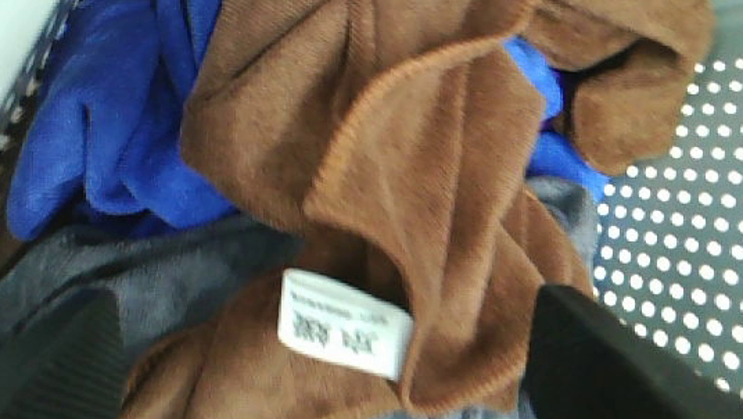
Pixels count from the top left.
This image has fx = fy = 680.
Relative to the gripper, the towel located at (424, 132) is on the right.
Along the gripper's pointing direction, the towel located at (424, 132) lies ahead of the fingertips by 8.8 centimetres.
